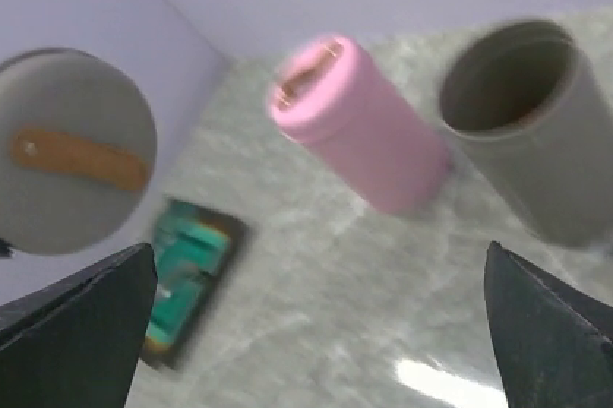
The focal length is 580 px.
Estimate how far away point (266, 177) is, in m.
0.784
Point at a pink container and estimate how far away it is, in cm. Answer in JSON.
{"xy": [334, 103], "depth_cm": 49.6}
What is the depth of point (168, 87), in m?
1.014
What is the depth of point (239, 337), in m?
0.650
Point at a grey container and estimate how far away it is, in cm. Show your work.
Position in the image: (525, 101)
Endpoints: (480, 40), (612, 230)
Span in the image = √((612 - 480)² + (230 - 40)²) = 231 px
True span ≈ 18.0 cm
Distance from the camera = focal length × true span / span in the image = 580 × 18.0 / 231 = 45.2 cm
